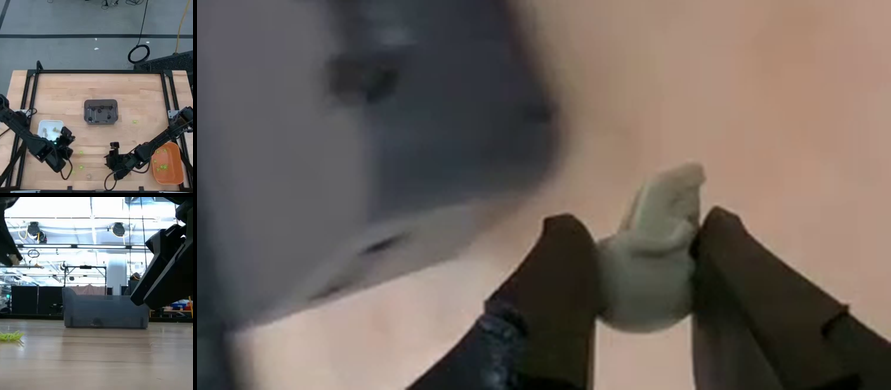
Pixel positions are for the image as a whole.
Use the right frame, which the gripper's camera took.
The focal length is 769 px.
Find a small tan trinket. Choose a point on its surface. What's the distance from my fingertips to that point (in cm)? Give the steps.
Where the fingertips would meet: at (632, 273), depth: about 11.0 cm
Small tan trinket: at (644, 265), depth: about 9.5 cm
Ahead = object depth - fingertip depth = 9.5 - 11.0 = -1.5 cm
Right of the fingertips: about 0.0 cm
Down from the fingertips: about -0.3 cm
Total distance = sqrt(ahead^2 + right^2 + down^2) = sqrt((-1.5)^2 + 0.0^2 + (-0.3)^2) = 1.5 cm
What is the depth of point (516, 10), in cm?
28.1
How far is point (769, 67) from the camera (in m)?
0.203
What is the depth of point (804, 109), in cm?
19.6
